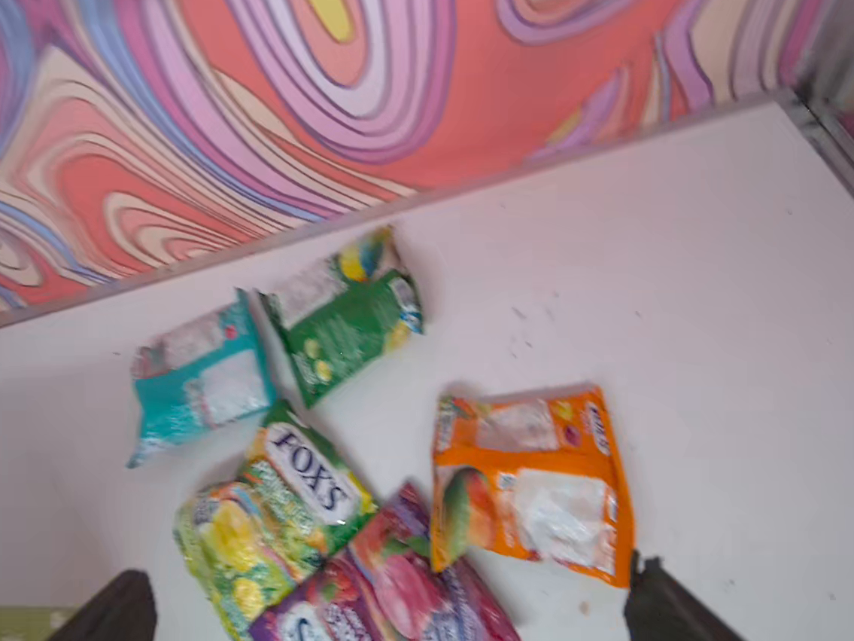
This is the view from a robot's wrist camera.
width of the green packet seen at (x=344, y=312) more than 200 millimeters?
no
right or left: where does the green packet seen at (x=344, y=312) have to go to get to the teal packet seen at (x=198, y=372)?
left
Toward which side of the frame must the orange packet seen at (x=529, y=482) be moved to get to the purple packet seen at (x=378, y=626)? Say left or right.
left
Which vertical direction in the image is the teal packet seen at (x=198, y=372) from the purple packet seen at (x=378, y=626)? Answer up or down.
up
